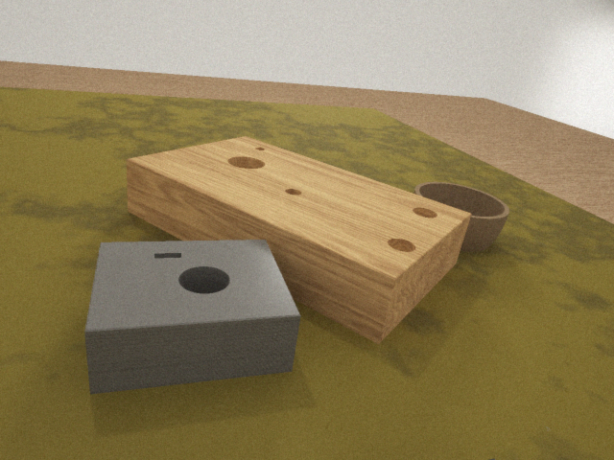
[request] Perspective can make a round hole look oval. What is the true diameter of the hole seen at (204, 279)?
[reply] Around 2.3 cm
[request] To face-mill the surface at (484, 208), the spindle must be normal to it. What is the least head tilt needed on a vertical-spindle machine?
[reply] Around 84°
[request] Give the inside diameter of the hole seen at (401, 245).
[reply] Around 1.6 cm
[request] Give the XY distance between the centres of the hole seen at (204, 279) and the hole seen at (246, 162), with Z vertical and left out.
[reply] Around 15.1 cm
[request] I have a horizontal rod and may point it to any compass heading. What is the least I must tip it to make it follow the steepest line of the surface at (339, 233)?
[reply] Around 0°
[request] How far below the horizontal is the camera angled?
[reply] Around 26°
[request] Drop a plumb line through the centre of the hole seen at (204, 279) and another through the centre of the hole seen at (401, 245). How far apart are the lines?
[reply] Around 10.8 cm
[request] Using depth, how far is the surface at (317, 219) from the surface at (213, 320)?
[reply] Around 10.3 cm
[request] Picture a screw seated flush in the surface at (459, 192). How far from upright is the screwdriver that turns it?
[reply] Around 87°
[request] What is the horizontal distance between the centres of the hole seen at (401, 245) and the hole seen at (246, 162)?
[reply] Around 14.4 cm
